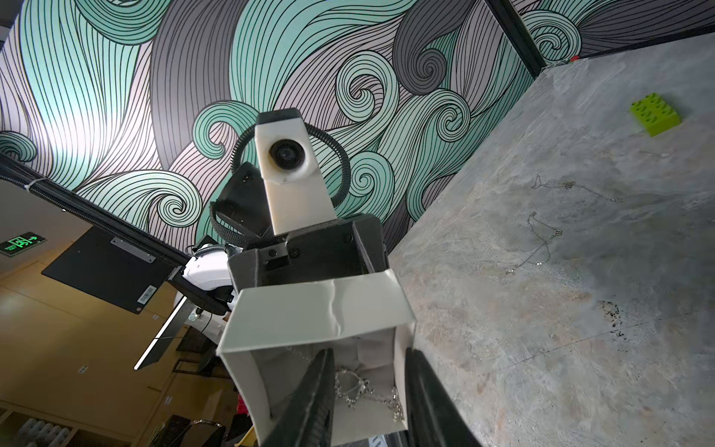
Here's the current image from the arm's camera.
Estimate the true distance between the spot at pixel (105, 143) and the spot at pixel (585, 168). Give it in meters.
1.011 m

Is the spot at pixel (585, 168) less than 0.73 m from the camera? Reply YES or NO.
YES

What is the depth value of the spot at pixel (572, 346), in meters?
0.308 m

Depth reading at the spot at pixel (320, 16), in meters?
0.595 m

